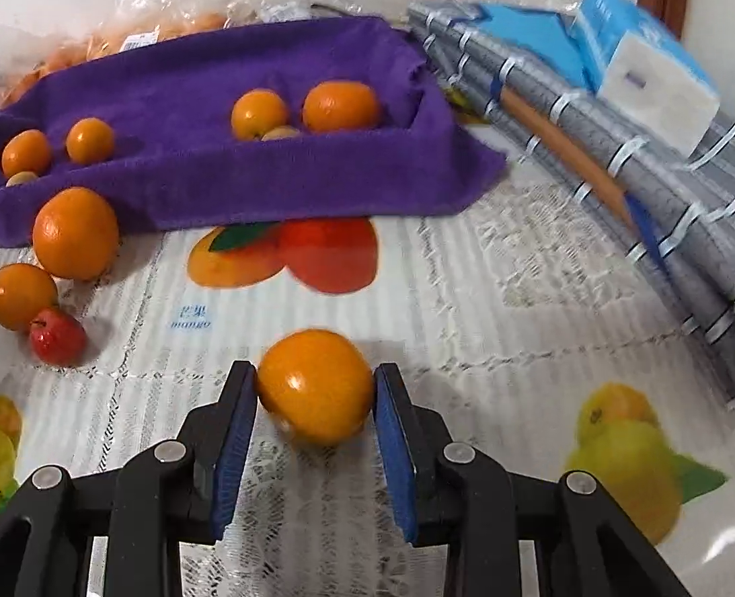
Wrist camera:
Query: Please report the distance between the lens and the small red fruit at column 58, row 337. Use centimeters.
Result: About 12.6 centimeters.
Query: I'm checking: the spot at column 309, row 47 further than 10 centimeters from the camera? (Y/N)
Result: Y.
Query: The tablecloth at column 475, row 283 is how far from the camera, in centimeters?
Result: About 16.4 centimeters.
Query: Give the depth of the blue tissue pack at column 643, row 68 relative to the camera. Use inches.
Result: About 7.3 inches.
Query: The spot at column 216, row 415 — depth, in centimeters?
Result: About 9.1 centimeters.
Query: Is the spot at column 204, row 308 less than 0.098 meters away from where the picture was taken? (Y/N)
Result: N.
